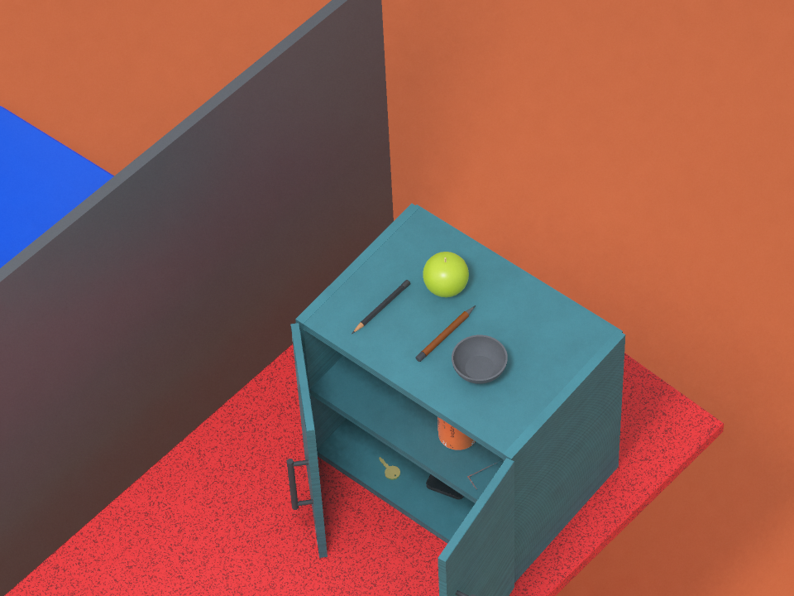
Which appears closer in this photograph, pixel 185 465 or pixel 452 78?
pixel 185 465

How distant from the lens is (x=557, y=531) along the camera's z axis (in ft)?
15.932

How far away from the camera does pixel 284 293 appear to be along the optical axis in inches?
207.02

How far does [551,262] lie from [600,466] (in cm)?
124.6

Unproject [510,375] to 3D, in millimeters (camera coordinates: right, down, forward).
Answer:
(181, 123, 4587)

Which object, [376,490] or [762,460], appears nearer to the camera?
[376,490]

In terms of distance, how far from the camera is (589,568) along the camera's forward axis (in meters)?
5.609

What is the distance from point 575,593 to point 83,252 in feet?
4.633

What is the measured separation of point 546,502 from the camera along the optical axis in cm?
473.2

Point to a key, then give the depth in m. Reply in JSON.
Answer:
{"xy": [390, 471], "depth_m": 4.926}

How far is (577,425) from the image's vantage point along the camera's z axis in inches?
183.53

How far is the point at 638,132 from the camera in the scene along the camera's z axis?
6.255m

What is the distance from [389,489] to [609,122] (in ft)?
5.286

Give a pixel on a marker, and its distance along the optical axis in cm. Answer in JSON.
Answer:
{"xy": [443, 334], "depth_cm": 462.4}

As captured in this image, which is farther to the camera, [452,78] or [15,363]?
[452,78]

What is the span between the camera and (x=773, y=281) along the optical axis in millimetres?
6004

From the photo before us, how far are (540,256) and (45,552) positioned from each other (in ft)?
4.690

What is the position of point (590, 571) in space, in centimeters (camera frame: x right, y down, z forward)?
(37.6, 53.3, 560.5)

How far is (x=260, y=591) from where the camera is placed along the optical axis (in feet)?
15.805
